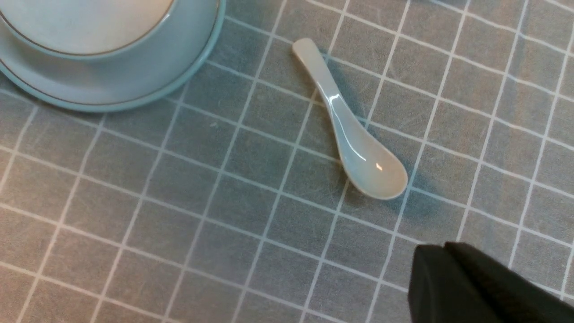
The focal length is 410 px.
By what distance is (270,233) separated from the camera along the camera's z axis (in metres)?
0.315

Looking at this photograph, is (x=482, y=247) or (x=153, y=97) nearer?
(x=153, y=97)

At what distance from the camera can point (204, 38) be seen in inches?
12.20

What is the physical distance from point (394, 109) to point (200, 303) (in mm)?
217

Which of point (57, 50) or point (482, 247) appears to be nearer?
point (57, 50)

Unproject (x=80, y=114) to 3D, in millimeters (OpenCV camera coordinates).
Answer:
(-163, -42, 312)

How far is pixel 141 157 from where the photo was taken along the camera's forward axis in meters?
0.313

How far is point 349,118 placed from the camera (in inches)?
12.51

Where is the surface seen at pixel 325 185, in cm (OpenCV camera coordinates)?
(2.4, 1.3, 32.4)

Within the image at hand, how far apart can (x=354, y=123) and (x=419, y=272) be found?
225mm

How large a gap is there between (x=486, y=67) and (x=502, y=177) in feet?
0.310

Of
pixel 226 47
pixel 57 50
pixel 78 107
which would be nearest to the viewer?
pixel 57 50

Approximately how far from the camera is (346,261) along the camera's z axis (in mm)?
319

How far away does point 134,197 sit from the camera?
1.015 ft

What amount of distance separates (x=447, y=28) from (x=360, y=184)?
160 millimetres

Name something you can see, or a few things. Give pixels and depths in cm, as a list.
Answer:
- spoon (350, 134): 31.6 cm

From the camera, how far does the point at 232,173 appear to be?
31.8cm

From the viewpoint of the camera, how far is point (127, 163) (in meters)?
0.311
